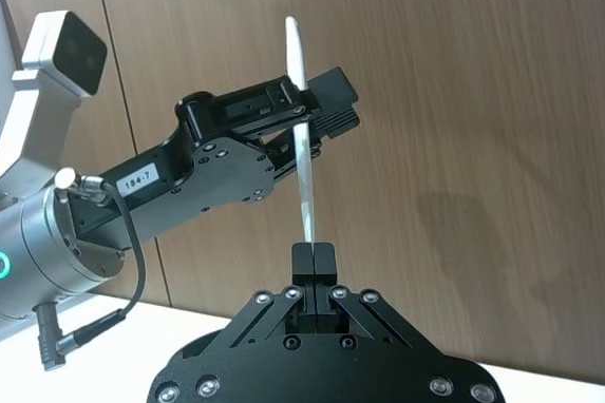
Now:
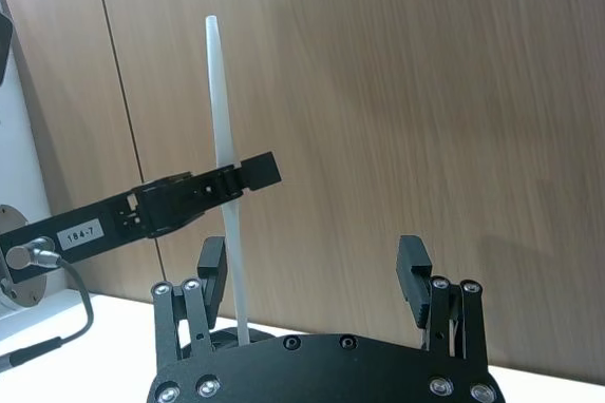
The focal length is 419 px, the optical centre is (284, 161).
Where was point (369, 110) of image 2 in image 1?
[368, 109]
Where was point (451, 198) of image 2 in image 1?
[450, 198]
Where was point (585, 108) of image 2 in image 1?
[584, 107]
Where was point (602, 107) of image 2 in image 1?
[601, 106]
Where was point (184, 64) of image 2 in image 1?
[184, 64]
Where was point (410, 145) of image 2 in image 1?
[409, 144]
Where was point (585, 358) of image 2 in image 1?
[584, 357]
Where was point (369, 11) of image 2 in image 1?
[368, 10]
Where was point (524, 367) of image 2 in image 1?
[523, 366]
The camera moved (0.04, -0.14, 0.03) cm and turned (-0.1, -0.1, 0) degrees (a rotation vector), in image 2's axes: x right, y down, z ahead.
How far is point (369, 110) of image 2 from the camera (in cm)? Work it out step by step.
Same point in image 1: (368, 109)
Lens distortion: small
Without the rotation = (368, 109) rotated by (0.1, 0.1, 0) degrees = (369, 108)
Parallax in y = 108 - 110 = -2 px, too small to triangulate
Depth by eye: about 34.4 cm
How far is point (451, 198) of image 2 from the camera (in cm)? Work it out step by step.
Same point in image 1: (450, 198)
Lens distortion: small
Without the rotation = (450, 198) rotated by (0.1, 0.1, 0) degrees = (451, 197)
Parallax in y = 197 - 198 = -1 px, too small to triangulate
Depth by eye: about 31.9 cm
